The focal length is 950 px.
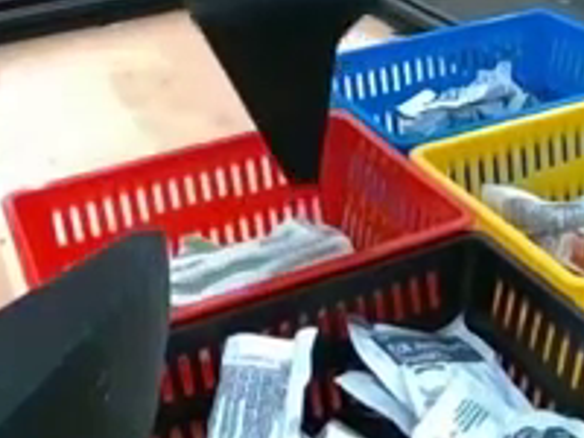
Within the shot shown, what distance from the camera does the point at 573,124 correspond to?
0.406 metres

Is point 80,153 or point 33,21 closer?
point 80,153

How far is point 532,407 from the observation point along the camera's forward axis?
12.09 inches

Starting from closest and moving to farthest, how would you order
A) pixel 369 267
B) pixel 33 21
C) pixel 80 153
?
pixel 369 267 → pixel 80 153 → pixel 33 21

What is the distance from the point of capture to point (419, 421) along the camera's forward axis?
0.288 metres

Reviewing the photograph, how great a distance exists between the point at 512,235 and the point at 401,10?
1.266 feet

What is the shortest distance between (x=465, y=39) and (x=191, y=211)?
188 millimetres

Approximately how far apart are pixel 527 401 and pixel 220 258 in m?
0.126

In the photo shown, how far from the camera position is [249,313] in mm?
306

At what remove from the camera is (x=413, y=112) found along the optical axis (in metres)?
0.464

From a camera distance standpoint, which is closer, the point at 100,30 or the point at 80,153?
the point at 80,153

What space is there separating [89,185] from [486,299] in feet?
0.538

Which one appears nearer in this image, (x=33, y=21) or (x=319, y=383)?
(x=319, y=383)

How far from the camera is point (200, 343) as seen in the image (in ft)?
0.990

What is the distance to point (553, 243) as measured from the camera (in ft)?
1.252

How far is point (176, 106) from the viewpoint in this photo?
23.05 inches

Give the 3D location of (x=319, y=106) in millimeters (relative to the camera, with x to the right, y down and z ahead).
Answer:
(9, -38, 314)

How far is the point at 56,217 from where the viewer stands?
0.384 metres

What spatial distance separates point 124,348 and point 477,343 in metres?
0.248

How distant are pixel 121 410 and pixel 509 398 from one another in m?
0.228

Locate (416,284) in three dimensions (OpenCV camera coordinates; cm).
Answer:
(4.2, 2.2, 32.7)

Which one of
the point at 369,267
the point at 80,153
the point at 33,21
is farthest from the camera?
the point at 33,21

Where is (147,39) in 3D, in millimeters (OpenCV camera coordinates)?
(-109, -135, 703)
